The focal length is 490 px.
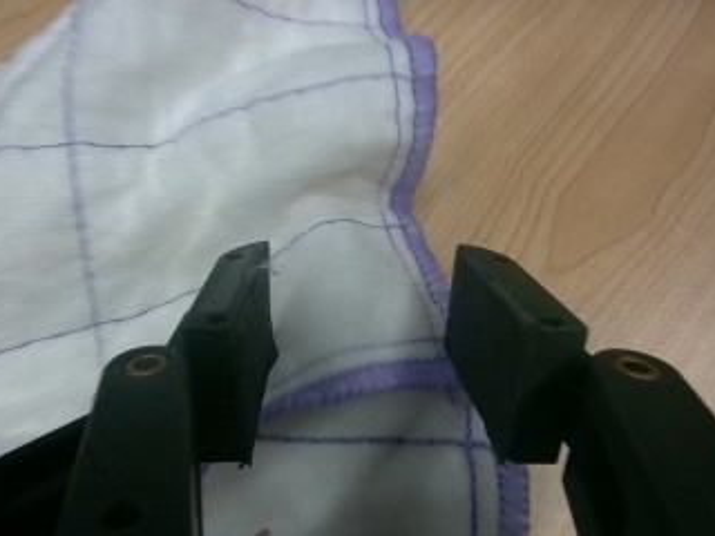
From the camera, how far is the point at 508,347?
79 mm

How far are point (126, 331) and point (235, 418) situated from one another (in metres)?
0.06

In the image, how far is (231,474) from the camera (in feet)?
0.30

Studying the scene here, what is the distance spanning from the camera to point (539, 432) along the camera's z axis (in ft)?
0.25

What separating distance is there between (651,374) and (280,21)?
154 mm

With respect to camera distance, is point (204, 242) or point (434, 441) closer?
point (434, 441)

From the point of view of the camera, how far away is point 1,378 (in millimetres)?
120

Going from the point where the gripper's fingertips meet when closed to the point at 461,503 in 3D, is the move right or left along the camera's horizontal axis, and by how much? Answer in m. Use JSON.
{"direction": "right", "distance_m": 0.019}

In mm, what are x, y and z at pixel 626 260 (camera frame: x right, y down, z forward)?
(69, -2, 131)

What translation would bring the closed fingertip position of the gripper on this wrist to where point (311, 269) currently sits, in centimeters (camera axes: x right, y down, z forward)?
(-1.2, -0.6, 0.2)

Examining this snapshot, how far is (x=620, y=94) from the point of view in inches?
6.07

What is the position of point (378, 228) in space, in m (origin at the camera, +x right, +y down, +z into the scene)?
(0.005, -0.010, 0.126)

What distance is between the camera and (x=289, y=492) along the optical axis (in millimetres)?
92

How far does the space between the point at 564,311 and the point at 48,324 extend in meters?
0.13

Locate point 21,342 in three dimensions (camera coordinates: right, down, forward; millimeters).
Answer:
(-95, 21, 128)

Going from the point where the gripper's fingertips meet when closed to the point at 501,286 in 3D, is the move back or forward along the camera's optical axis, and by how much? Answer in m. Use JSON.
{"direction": "back", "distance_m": 0.029}

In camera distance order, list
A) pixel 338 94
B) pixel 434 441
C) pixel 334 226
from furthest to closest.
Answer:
pixel 338 94
pixel 334 226
pixel 434 441

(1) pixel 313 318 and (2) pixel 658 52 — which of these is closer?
(1) pixel 313 318

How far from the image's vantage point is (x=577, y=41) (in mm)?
164

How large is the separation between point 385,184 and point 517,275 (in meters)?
0.06

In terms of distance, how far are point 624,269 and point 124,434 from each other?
123 mm

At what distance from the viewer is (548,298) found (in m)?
0.08

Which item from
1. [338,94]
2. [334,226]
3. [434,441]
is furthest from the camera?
[338,94]

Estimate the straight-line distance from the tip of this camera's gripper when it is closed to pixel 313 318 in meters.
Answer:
0.01

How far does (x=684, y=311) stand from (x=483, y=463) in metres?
0.07

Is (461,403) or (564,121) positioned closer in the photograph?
(461,403)

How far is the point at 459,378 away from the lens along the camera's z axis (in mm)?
95
